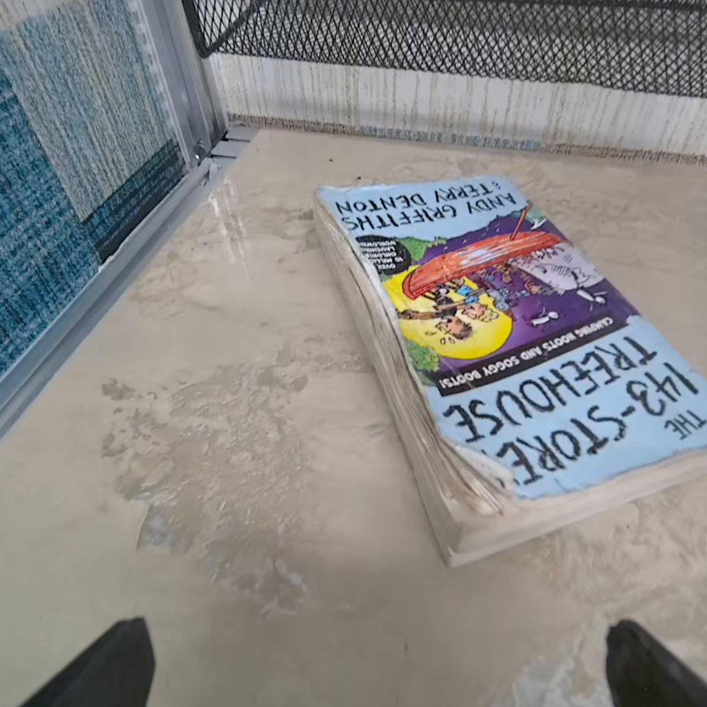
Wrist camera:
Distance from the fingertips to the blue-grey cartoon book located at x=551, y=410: 11.5 cm.
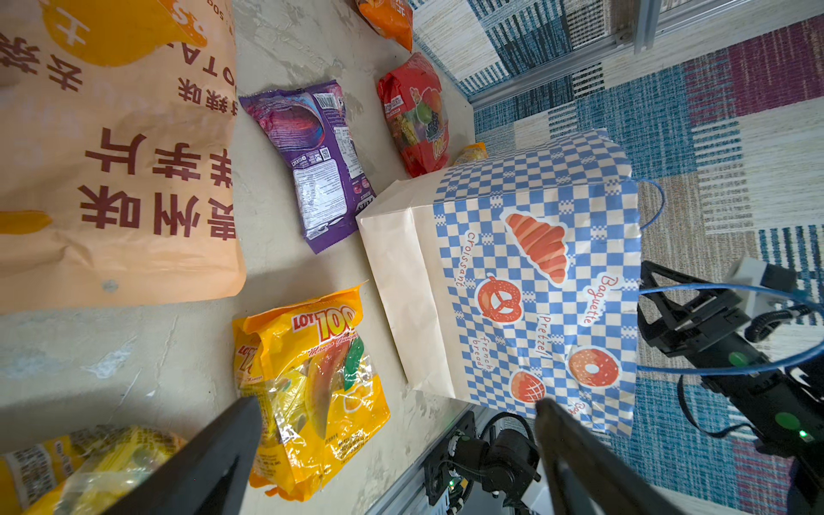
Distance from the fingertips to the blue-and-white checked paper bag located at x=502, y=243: 22.1 cm.
